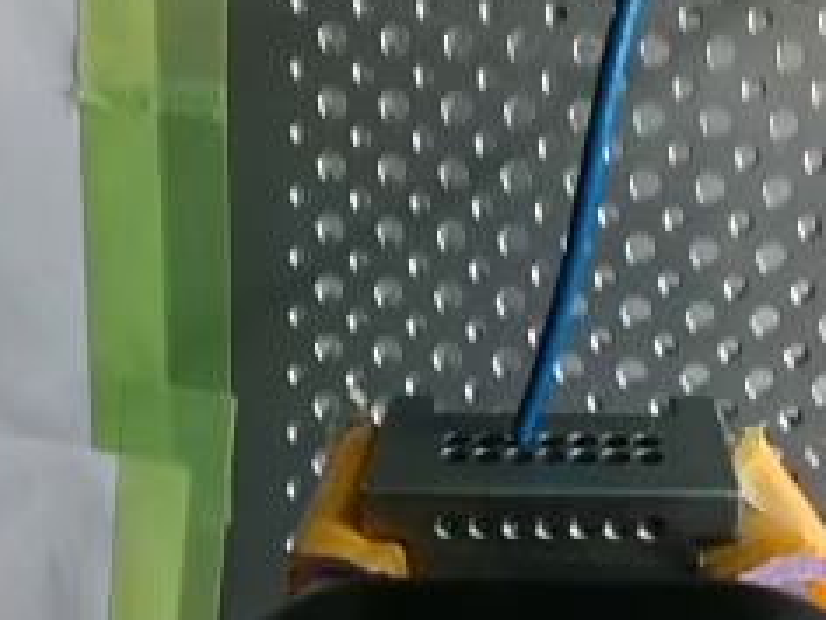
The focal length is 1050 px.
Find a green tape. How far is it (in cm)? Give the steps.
Position in the image: (152, 40)
Opposite edges: (87, 287), (224, 285)
Size in the image = √((224 - 87)² + (287 - 285)²) = 137 px
Physical size ≈ 4.8 cm
Depth = focal length · physical size / size in the image = 1050 · 4.8 / 137 = 36.8 cm
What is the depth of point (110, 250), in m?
0.352
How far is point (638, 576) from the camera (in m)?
0.118
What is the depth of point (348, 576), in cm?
11.5
